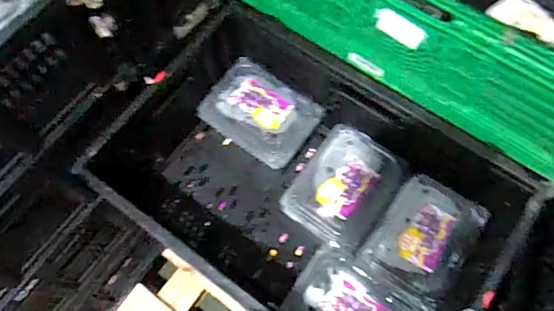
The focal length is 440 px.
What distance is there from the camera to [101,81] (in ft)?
2.208

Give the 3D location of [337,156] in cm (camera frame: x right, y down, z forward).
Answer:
(11.0, 0.2, 80.2)

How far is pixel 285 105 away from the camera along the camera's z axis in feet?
2.775

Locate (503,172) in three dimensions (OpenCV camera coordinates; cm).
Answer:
(34.5, 2.6, 67.1)

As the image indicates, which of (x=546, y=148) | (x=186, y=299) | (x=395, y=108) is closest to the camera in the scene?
(x=546, y=148)

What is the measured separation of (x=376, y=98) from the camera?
740 mm

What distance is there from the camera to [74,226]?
2.821ft

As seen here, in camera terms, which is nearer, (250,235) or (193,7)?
(193,7)

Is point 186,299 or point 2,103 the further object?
point 186,299

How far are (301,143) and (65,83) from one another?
16.98 inches

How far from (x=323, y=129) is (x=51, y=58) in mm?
519

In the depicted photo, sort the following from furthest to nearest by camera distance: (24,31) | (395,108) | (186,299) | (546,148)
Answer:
(186,299) > (395,108) > (546,148) > (24,31)

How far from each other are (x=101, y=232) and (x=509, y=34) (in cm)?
86.2

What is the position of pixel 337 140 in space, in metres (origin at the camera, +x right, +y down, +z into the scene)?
(0.112, -0.027, 0.819)

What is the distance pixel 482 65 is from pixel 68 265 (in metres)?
0.855

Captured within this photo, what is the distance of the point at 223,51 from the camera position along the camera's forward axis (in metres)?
0.839

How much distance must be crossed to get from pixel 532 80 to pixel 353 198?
339 mm

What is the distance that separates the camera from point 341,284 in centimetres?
71.3

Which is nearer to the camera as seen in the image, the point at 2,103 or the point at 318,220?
the point at 2,103

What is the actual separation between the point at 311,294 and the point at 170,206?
33.6 cm

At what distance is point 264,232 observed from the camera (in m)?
0.868

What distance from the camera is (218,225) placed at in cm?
86.7

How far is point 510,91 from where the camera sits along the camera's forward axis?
0.573m
